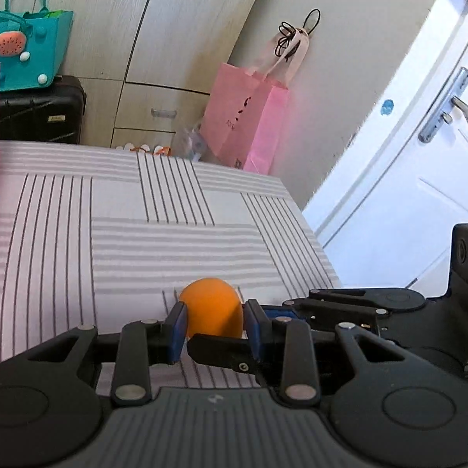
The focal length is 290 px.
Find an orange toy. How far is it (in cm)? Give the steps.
Pixel: (215, 310)
Edges: (211, 278), (211, 334)
Size in pixels = 334 - 278 = 56 px
Actual size ~ 3.4 cm
Depth = focal length * actual size / size in pixels = 290 * 3.4 / 56 = 17.6 cm
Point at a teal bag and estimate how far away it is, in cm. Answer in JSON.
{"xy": [29, 44], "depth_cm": 48.1}
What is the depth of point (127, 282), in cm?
22.1
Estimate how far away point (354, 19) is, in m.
0.445
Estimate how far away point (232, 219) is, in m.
0.324
